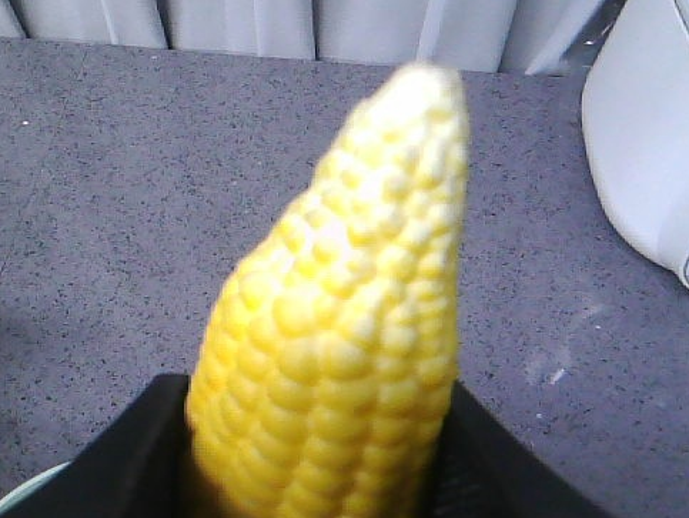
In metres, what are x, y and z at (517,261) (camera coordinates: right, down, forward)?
(0.119, 0.002, 0.494)

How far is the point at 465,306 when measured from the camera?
475 mm

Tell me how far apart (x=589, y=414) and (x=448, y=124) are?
0.383m

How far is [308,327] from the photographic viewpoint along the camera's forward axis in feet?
0.301

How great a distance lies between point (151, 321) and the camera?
460 millimetres

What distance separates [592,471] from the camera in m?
0.418

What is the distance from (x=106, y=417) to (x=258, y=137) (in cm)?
24.2

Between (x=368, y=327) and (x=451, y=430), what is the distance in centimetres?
2.0

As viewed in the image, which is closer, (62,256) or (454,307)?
(454,307)

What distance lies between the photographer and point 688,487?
412 millimetres

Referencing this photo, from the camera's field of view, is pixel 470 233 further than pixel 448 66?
No

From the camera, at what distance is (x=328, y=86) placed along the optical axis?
1.899 ft

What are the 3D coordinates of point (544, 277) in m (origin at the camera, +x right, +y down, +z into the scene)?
(0.135, 0.013, 0.487)

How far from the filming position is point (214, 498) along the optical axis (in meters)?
0.099

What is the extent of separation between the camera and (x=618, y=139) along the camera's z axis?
46.1 centimetres

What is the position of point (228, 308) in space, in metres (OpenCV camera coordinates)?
(-0.016, 0.007, 0.099)

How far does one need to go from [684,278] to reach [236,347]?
0.405 m

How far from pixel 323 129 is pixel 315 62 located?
0.076 meters

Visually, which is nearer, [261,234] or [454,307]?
[454,307]

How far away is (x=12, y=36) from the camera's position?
0.595 m

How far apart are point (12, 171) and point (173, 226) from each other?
13.2 centimetres

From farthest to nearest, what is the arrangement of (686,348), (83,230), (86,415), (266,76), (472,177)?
(266,76)
(472,177)
(83,230)
(686,348)
(86,415)

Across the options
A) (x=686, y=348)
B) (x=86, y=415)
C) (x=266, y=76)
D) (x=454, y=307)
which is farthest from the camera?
(x=266, y=76)
